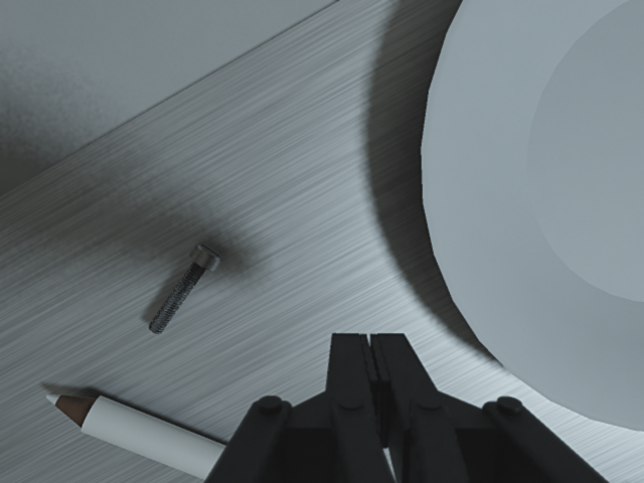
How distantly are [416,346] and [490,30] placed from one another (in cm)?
12.0

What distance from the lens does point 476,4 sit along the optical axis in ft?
0.504

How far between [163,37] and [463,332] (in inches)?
6.35

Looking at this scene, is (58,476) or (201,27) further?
(58,476)

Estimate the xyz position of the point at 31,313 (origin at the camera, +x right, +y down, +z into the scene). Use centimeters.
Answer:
(-11.4, 2.8, 19.2)

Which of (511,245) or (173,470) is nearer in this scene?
(511,245)

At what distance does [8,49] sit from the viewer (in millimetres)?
175

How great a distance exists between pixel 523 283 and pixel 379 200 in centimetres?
6.3

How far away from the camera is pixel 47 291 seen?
0.624 feet

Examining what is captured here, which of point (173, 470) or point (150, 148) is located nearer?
point (150, 148)

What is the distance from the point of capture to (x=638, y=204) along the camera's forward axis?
0.616 ft

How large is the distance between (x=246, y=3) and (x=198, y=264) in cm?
9.5

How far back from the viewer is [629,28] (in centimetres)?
17.5

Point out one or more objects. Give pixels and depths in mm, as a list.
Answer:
- marker (141, 433): 189 mm
- bolt (186, 284): 183 mm

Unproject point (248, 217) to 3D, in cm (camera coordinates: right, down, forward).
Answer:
(-2.8, -0.9, 18.7)

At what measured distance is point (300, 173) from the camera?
0.185 meters

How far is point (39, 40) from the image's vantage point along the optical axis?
6.87 inches

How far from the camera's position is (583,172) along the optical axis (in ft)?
0.606
